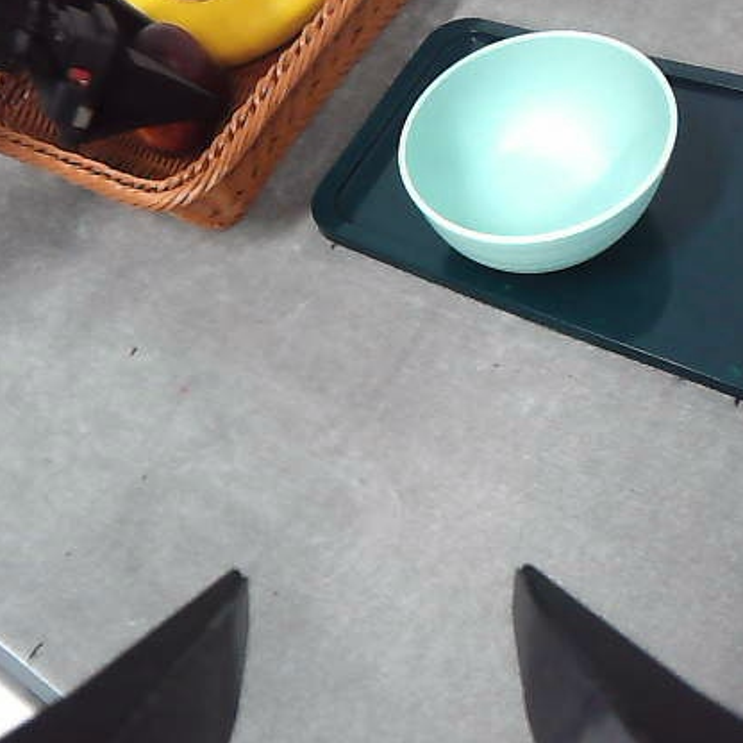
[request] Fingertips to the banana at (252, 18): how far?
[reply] roughly 0.437 m
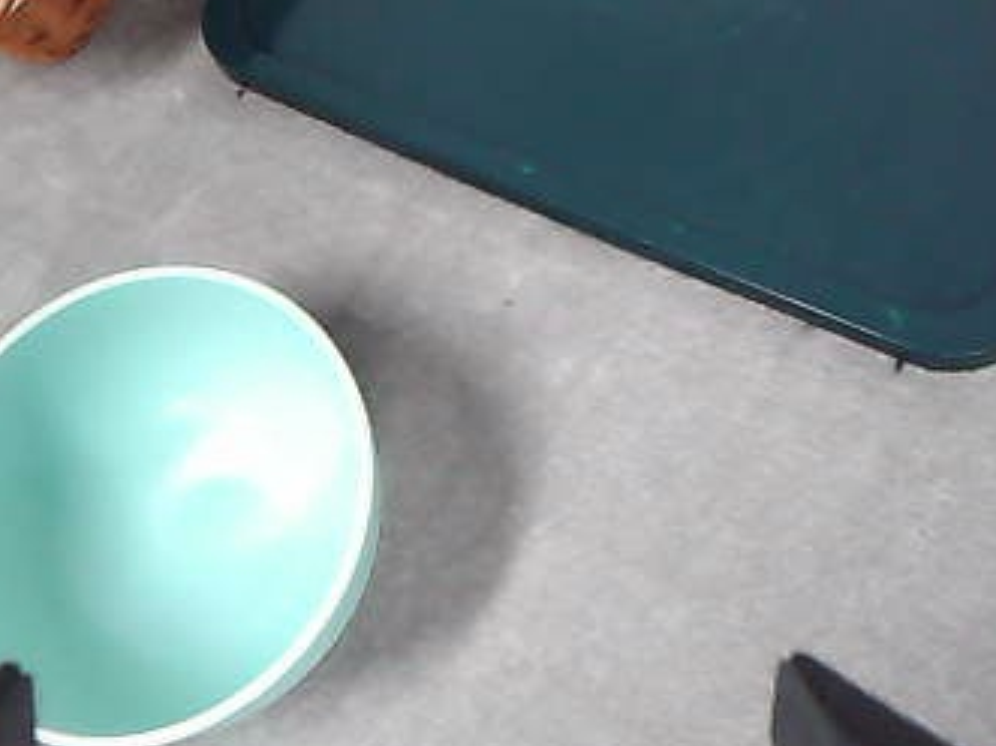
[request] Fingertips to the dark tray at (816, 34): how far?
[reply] roughly 0.308 m
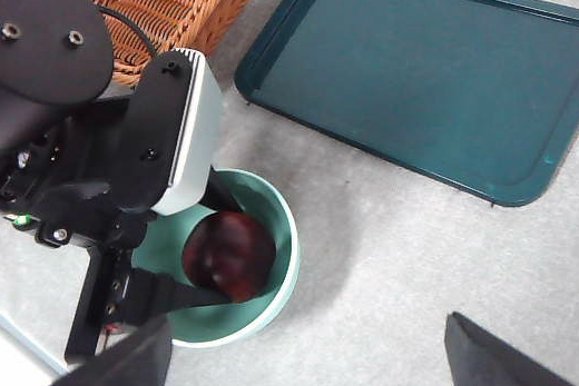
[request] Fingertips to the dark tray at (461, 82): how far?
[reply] roughly 0.309 m
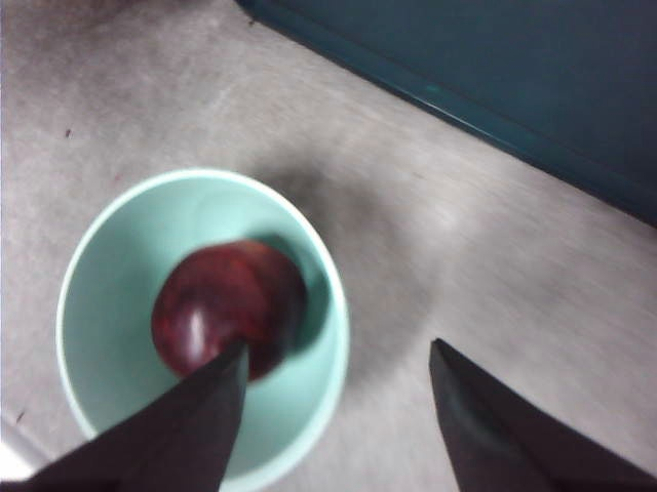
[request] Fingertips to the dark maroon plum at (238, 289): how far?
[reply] roughly 0.066 m
